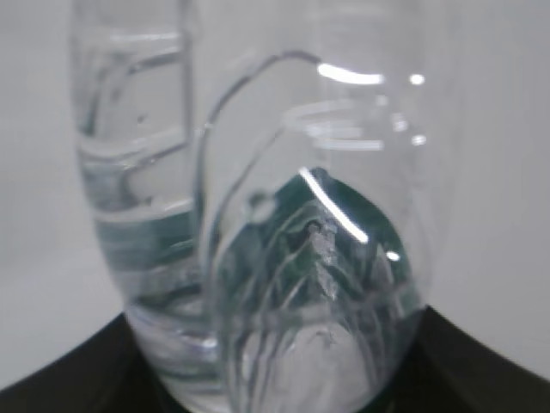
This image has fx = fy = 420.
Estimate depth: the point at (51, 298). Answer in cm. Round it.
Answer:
Approximately 33 centimeters.
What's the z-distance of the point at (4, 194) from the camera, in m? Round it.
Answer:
0.28 meters.
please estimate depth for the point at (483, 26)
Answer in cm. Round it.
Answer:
Around 31 centimeters.
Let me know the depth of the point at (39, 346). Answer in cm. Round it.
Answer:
Maybe 31 centimeters.
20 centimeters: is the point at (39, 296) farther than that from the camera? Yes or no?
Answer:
Yes.
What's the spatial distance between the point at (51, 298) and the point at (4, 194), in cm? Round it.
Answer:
About 9 centimeters, straight-line.
